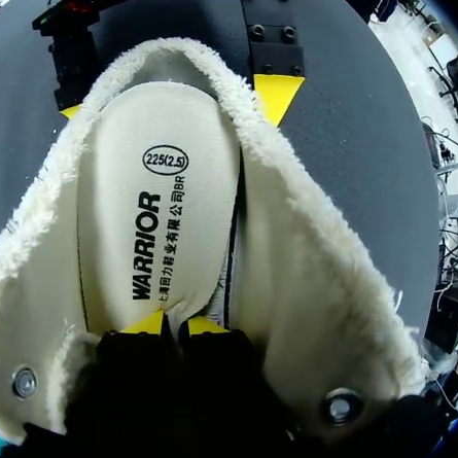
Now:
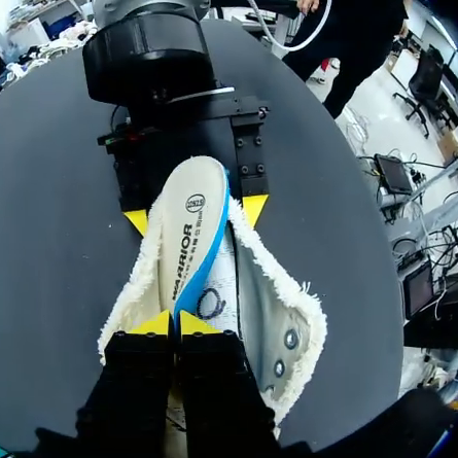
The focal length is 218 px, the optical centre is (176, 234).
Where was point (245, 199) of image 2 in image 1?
[259, 77]
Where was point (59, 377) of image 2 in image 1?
hidden
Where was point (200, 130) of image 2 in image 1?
[197, 11]
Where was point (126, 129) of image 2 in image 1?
out of view
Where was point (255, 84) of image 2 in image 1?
out of view
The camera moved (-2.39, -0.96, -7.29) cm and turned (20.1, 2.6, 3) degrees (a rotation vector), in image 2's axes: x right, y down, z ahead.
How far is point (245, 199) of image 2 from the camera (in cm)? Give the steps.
Match in image 1: (259, 77)
Lens distortion: too large to triangulate
Estimated depth: about 14.8 cm
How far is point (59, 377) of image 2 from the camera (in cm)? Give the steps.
Match in image 1: hidden, so can't triangulate
Estimated depth: about 16.7 cm
